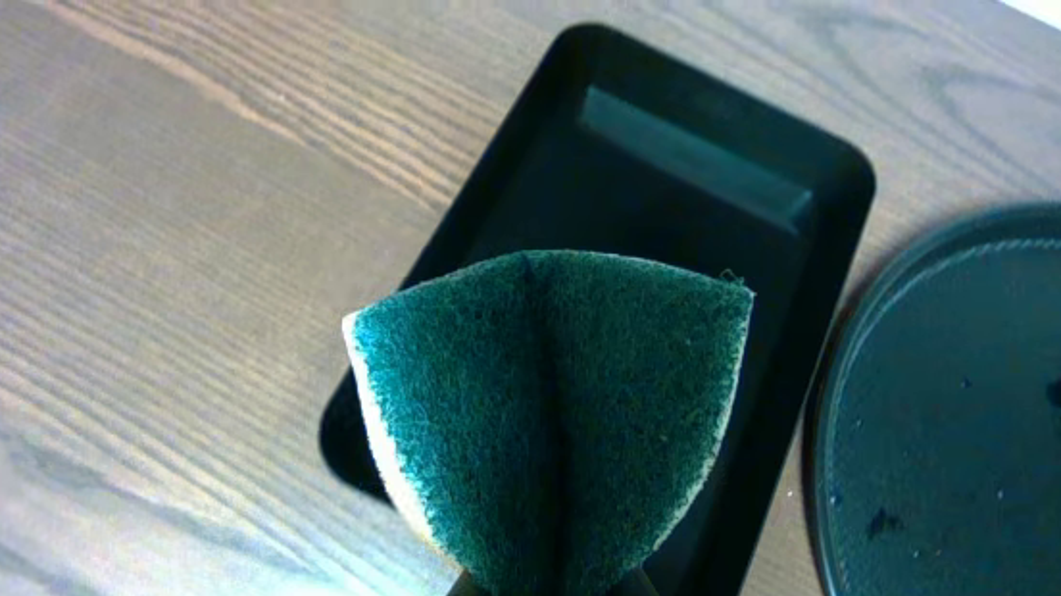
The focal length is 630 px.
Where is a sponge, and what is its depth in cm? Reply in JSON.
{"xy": [546, 366], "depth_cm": 9.5}
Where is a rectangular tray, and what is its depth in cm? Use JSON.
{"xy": [644, 164], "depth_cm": 35.9}
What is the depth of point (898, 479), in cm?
31.9
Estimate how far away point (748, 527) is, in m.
0.278
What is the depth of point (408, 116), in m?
0.353
